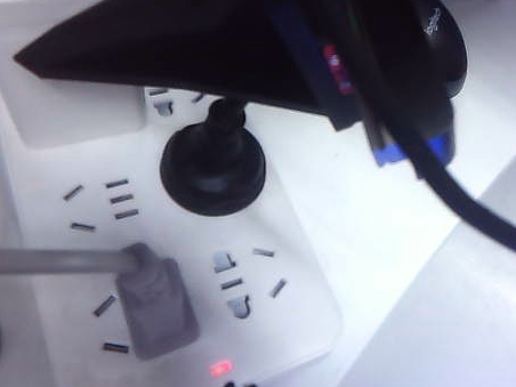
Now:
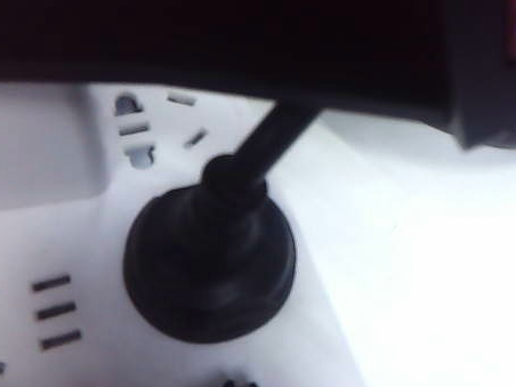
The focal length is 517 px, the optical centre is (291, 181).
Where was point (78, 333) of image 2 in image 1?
[136, 211]
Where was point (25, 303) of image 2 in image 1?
[102, 194]
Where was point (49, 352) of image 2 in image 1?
[120, 220]
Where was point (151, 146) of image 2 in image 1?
[170, 102]
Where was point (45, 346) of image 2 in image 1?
[117, 217]
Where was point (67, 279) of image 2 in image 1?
[126, 181]
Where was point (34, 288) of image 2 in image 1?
[107, 186]
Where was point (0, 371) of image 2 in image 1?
[92, 229]
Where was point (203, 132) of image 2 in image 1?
[206, 97]
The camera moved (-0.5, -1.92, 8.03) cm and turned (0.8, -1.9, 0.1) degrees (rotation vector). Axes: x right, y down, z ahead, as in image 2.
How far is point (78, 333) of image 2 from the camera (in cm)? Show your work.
Same point in image 1: (136, 211)
Lens distortion: small
Without the rotation = (136, 211) rotated by (-0.8, 1.9, -0.1) degrees = (154, 218)
Shift in y = 218 - 333 = -115 px
Pixels from centre = 218 - 181 = 37 px
Depth = (focal length · move down - pixels from centre · move ahead) / shift = (517 · (-1.92) - 37 · 8.03) / (-115) = (-992.64 - 297.11) / (-115) = -1289.75 / (-115) = 11.2 cm
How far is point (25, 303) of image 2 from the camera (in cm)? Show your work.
Same point in image 1: (102, 194)
Lens distortion: small
Without the rotation = (102, 194) rotated by (-0.8, 1.9, -0.1) degrees = (121, 201)
Shift in y = 201 - 303 = -102 px
Pixels from centre = 201 - 181 = 20 px
Depth = (focal length · move down - pixels from centre · move ahead) / shift = (517 · (-1.92) - 20 · 8.03) / (-102) = (-992.64 - 160.6) / (-102) = -1153.24 / (-102) = 11.3 cm
